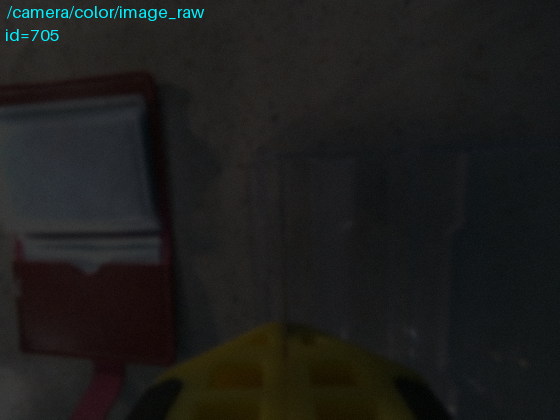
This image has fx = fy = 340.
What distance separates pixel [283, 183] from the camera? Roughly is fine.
17 cm, roughly.
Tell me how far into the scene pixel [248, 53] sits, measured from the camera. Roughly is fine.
It's 16 cm away.
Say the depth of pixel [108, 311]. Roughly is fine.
It's 19 cm away.
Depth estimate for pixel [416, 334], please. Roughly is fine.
17 cm.
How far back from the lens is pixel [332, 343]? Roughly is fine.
The depth is 8 cm.
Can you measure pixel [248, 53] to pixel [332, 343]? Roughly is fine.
They're about 14 cm apart.
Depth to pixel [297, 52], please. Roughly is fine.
Maybe 16 cm.
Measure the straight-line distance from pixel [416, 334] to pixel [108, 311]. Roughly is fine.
Somewhere around 17 cm.
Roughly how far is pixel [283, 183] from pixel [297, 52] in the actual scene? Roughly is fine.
Roughly 6 cm in a straight line.
